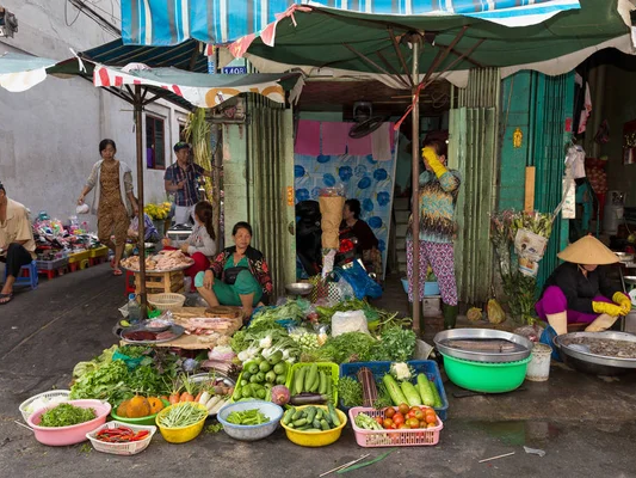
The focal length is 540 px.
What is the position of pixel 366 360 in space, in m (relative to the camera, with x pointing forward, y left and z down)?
(4.50, -0.41, 1.02)

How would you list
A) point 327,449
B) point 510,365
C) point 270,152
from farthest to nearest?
point 270,152, point 510,365, point 327,449

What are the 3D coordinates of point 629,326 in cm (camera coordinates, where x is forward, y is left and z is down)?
(558, -326, 92)

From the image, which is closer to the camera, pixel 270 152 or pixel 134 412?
pixel 134 412

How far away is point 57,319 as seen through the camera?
6.72 meters

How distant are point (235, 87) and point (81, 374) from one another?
287 centimetres

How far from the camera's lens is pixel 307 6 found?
12.1 ft

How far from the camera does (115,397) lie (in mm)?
4066

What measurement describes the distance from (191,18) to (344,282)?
351 centimetres

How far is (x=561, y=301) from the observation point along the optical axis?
5062 millimetres

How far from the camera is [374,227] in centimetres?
916

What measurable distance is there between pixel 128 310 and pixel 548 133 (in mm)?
5443

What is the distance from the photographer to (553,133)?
6.70m

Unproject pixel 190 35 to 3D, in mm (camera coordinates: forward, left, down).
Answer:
(4874, 1154, -1841)

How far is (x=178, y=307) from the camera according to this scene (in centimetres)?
599

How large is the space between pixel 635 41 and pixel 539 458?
3660 millimetres

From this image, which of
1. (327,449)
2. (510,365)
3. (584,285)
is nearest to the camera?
(327,449)

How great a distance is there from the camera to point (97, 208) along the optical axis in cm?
847

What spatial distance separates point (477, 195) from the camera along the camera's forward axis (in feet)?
21.6

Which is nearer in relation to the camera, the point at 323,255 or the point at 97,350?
the point at 97,350

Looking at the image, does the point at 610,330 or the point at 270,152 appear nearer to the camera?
the point at 610,330

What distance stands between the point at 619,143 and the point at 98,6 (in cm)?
1222

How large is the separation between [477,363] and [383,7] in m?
3.16
